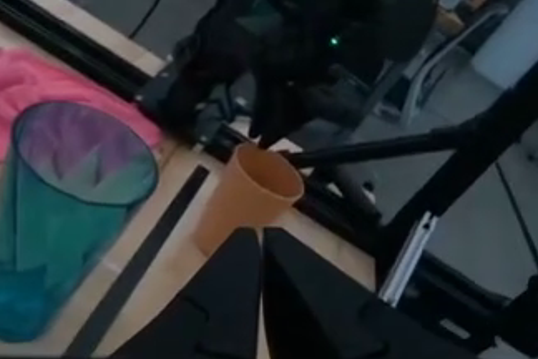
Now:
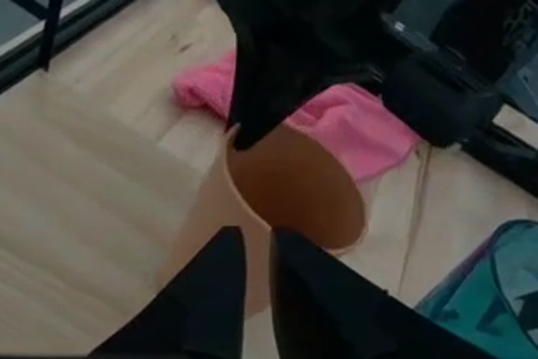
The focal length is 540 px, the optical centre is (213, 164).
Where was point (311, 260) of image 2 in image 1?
on the gripper
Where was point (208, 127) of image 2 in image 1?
out of view
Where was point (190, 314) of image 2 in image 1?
on the gripper
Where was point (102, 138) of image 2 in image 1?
out of view
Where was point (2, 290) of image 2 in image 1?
out of view
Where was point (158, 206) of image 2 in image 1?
out of view
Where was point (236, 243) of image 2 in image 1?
on the gripper
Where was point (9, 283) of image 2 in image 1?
out of view
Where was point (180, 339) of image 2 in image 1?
on the gripper
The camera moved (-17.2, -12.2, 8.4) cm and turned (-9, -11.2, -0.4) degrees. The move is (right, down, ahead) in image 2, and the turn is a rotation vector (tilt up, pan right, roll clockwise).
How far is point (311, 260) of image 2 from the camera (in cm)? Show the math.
Match in image 1: it moves with the camera, so can't triangulate
Estimated depth ≈ 8.8 cm
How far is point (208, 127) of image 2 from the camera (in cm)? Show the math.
Match in image 1: out of view, so can't triangulate
Estimated depth ≈ 53.7 cm
